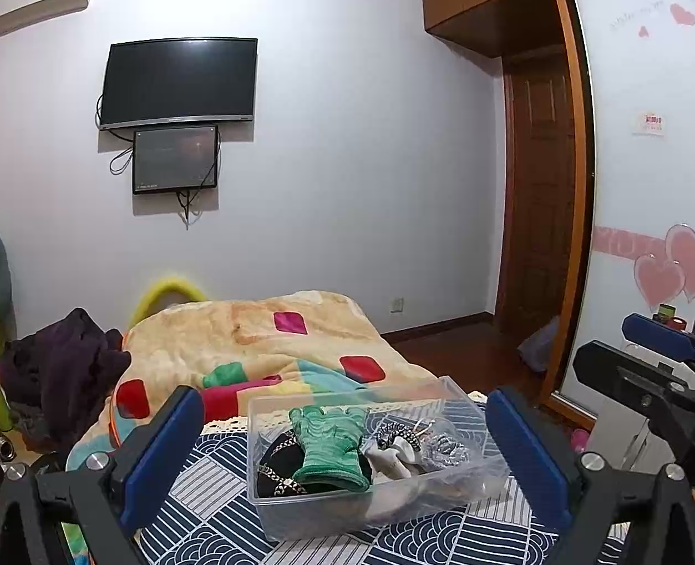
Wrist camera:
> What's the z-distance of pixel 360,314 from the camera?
Pixel 360,314 sits about 40.8 in away.
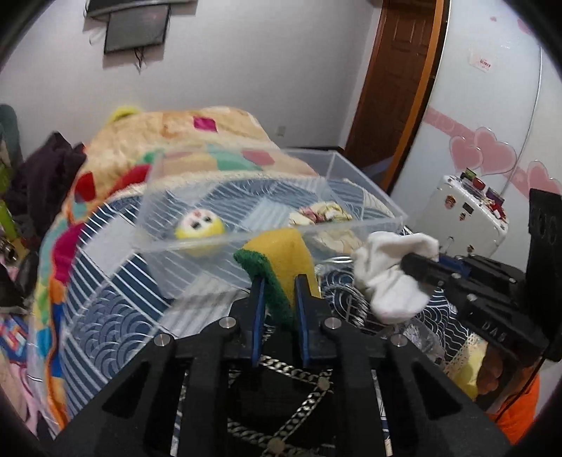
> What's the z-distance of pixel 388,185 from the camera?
Pixel 388,185 sits about 50.6 in away.
